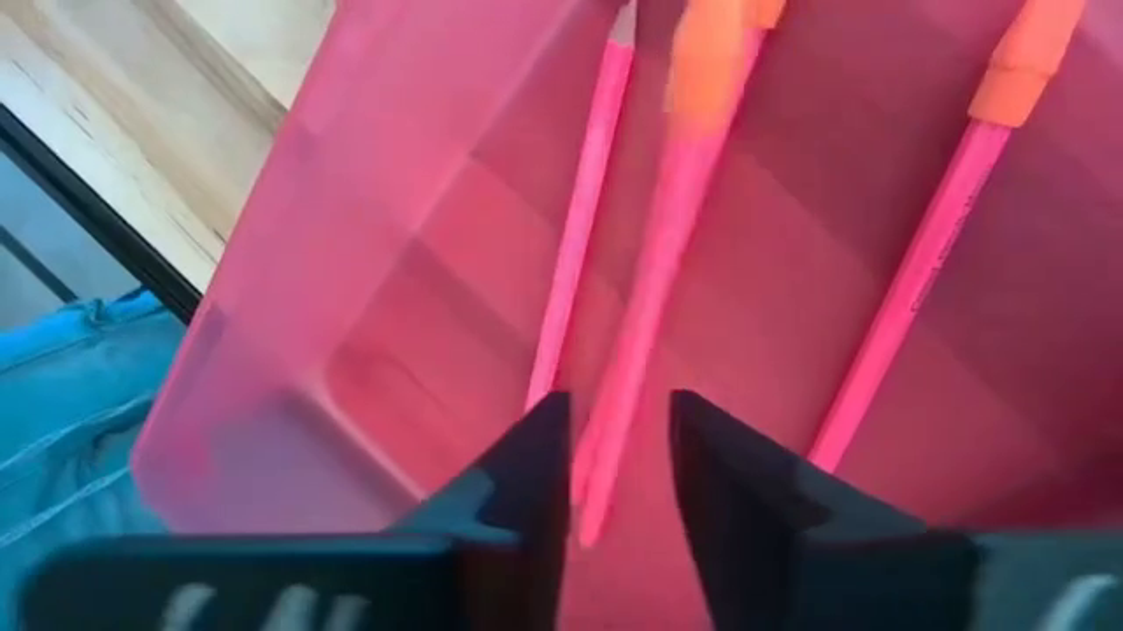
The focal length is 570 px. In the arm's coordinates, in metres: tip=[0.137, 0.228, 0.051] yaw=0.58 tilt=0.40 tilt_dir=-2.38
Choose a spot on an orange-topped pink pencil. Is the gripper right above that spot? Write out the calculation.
Orange-topped pink pencil: pixel (658, 263)
Where the gripper would land: (692, 301)
Error right in the image ≈ -0.010 m
Error up in the image ≈ 0.010 m
Image right, in the arm's axes = (cos(yaw), sin(yaw)) = (cos(0.58), sin(0.58)) = (0.836, 0.548)
Image up, in the arm's axes = (-sin(yaw), cos(yaw)) = (-0.548, 0.836)
Move = error right × image right + error up × image up = -0.010 × (0.836, 0.548) + 0.010 × (-0.548, 0.836) = (-0.014, 0.003) m
Goal = tip + move = (0.137, 0.228) + (-0.014, 0.003) = (0.123, 0.231) m
Distance to move = √((-0.014)² + 0.003²) = 0.014 m
Lined up (within 0.02 m)? 0.014 < 0.02, so yes
